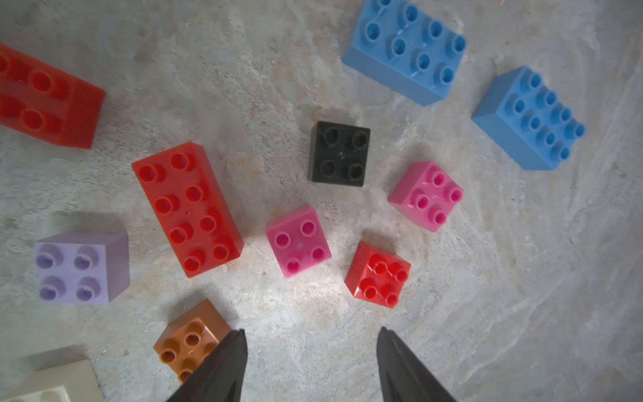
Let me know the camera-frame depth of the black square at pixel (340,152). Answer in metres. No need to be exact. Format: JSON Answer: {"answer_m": 0.13}
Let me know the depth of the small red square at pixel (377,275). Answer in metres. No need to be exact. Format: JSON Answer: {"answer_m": 0.14}
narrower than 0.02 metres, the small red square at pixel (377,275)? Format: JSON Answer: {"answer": false}
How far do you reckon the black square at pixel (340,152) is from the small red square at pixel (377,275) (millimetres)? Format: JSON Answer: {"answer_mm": 76}
